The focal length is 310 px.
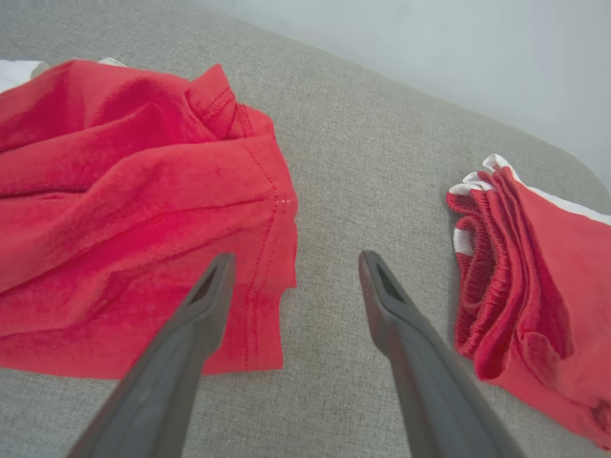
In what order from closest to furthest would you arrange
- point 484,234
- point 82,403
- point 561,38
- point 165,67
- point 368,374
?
point 82,403 < point 368,374 < point 484,234 < point 165,67 < point 561,38

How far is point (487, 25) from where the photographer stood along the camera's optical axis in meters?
0.363

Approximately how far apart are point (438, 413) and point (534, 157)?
1.142 feet

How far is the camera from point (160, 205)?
14.4cm

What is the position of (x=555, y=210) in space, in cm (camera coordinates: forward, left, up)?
(21.5, -17.8, 1.3)

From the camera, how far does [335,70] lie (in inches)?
11.17

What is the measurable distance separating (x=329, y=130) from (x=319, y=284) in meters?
0.122

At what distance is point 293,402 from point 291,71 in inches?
9.74

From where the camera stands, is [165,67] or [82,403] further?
[165,67]

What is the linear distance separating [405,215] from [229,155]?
0.430ft

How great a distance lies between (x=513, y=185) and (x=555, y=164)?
0.193 metres

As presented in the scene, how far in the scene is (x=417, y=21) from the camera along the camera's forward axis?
14.93 inches

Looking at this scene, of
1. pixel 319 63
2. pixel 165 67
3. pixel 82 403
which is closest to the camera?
pixel 82 403

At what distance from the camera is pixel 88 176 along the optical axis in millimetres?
155

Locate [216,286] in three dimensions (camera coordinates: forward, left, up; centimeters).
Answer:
(9.3, 2.7, -1.7)

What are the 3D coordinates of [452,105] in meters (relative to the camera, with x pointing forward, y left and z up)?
(0.310, -0.145, 0.122)

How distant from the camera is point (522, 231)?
0.175 metres

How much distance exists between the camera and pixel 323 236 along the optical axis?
19.8 cm

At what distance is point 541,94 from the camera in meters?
0.408

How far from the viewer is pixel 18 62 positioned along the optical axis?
189 mm

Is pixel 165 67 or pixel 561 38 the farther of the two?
pixel 561 38

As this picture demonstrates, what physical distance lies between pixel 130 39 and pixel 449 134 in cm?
26.9

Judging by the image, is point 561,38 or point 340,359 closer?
point 340,359
